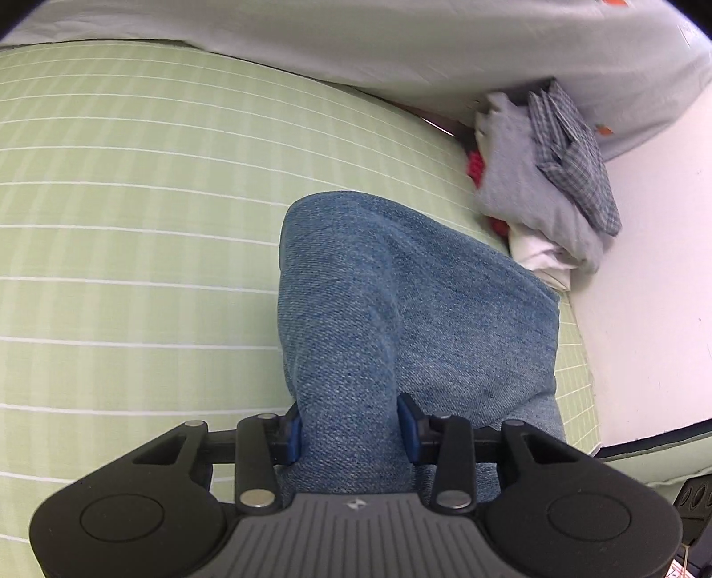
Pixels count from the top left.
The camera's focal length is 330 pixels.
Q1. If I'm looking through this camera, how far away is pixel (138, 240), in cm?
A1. Around 21.7 centimetres.

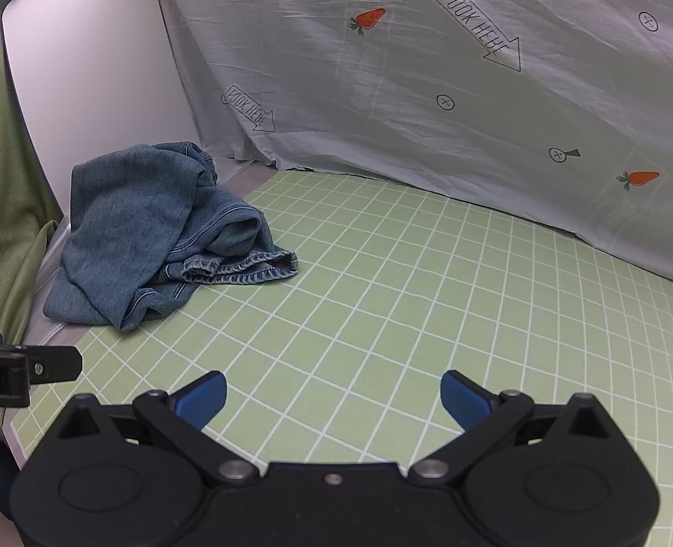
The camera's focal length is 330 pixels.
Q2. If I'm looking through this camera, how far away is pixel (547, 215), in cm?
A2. Around 47.7 centimetres.

